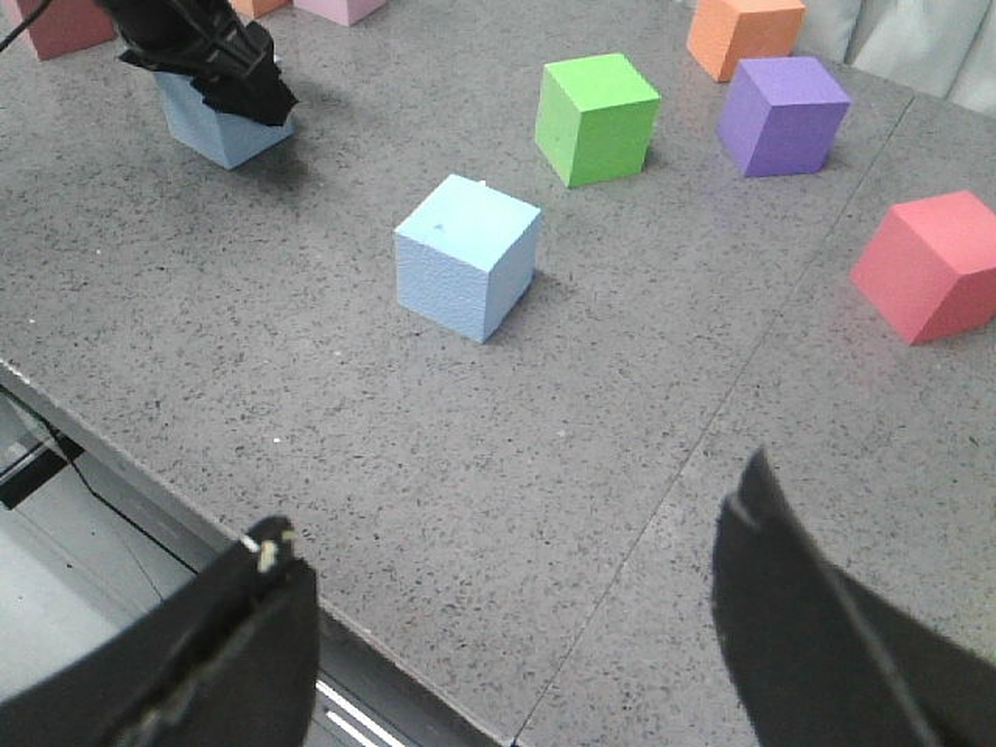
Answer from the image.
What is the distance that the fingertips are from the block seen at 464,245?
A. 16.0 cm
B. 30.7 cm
B
